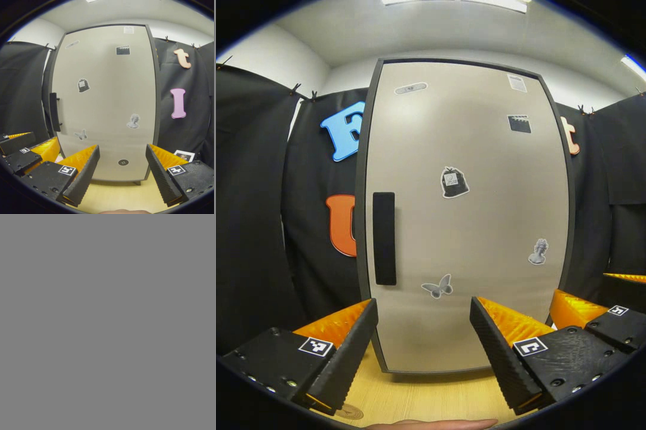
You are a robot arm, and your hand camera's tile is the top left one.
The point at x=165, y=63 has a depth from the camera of 77.9 cm.
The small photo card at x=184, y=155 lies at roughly 40.3 cm from the camera.
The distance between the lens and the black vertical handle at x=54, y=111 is 29.2 cm.
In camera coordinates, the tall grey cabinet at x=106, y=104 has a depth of 28.8 cm.
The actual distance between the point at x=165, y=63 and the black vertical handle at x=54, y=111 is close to 103.7 cm.
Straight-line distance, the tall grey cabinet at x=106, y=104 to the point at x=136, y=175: 35.7 cm.
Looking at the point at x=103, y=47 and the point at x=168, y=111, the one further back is the point at x=168, y=111.
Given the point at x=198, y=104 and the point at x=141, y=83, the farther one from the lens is the point at x=198, y=104.
